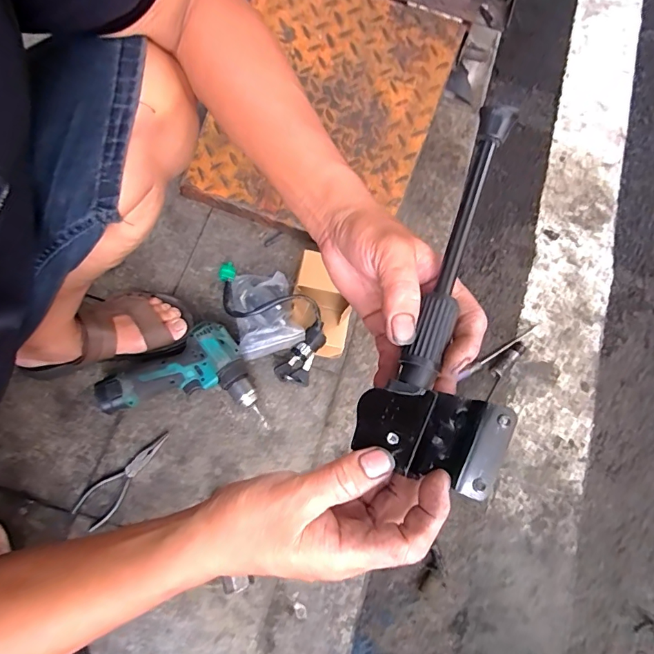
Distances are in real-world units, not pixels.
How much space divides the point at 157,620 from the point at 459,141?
94.5 cm

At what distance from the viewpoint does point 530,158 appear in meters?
0.912

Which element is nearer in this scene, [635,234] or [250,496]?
[250,496]

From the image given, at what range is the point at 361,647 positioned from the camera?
2.016 feet

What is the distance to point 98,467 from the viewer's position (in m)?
0.618

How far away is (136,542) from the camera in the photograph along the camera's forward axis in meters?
0.264

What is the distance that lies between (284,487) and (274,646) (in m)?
0.469

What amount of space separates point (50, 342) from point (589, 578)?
2.796 ft

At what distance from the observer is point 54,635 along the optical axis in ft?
0.812

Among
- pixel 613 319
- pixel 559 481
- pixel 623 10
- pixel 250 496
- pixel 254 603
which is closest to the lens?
pixel 250 496

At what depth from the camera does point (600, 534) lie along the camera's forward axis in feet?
2.264

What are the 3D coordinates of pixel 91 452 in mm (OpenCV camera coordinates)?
(-343, 184, 621)

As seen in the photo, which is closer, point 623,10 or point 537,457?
point 537,457

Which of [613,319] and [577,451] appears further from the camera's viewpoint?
[613,319]

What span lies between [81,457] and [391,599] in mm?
502

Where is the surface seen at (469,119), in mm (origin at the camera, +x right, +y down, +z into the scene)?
(285, -417, 881)

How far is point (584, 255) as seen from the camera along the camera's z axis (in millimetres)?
846

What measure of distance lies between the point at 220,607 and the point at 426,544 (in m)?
0.473

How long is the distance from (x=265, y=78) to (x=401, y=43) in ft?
1.730

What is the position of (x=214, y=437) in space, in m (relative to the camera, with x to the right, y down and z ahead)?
(-0.170, 0.167, 0.646)

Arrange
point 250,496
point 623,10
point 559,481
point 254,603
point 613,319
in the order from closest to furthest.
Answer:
point 250,496 → point 254,603 → point 559,481 → point 613,319 → point 623,10

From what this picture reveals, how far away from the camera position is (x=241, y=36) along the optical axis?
1.122 ft

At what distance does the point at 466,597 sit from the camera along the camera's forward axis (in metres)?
0.637
